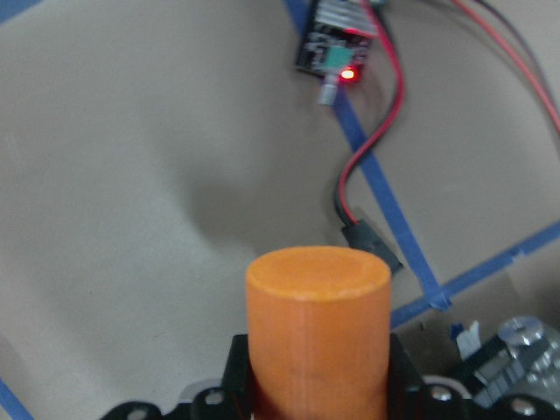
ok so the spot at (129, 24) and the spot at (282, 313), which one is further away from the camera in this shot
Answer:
the spot at (129, 24)
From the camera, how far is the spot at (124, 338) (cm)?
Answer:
22.6 centimeters
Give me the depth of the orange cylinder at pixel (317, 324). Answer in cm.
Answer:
12.3 centimeters
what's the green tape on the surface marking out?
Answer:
the tape is blue, not green
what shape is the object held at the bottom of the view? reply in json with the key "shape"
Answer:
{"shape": "cylinder"}
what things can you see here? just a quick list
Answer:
orange cylinder, gripper, blue tape, small circuit board, wires
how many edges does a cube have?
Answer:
12 edges
